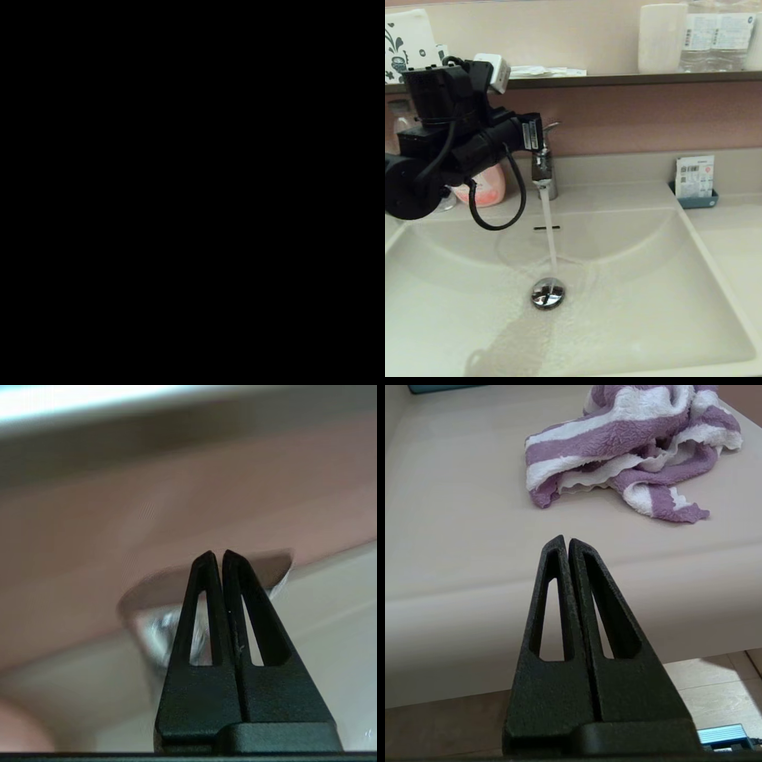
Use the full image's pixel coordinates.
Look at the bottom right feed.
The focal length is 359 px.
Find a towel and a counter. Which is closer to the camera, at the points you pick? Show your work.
Towel: pixel (631, 434), depth ≈ 25.8 cm
Counter: pixel (454, 500), depth ≈ 28.8 cm
Comparison: 25.8 < 28.8
Closer: towel
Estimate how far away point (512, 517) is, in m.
0.268
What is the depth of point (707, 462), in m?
0.288
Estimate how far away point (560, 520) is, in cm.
26.1
